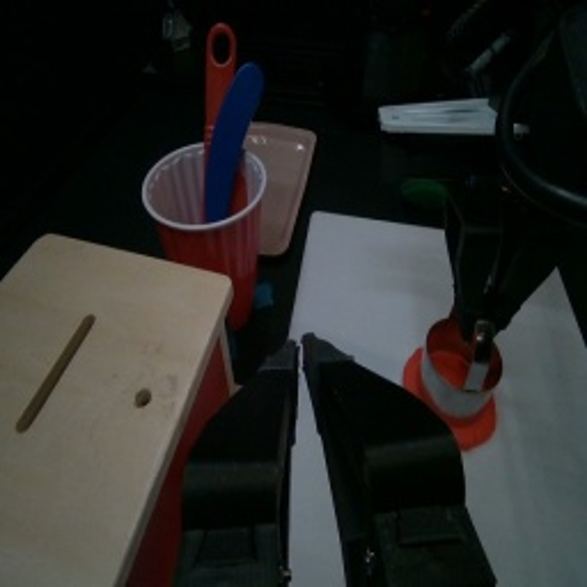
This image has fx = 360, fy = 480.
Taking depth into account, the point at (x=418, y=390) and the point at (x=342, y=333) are 79 mm apart.
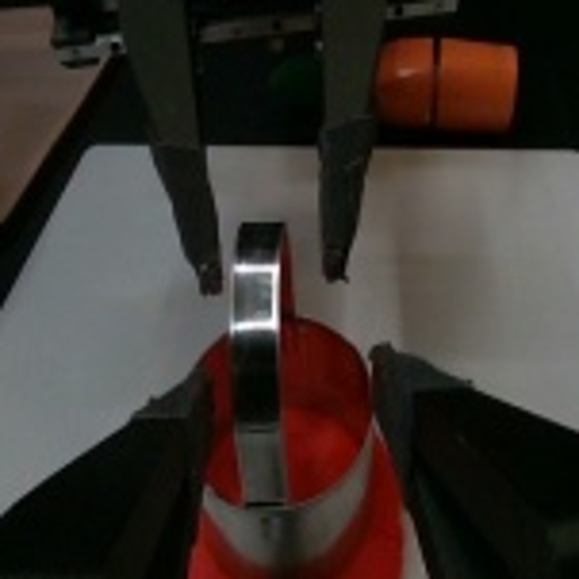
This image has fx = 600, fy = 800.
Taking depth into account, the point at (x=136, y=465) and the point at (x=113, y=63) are 338 mm apart.
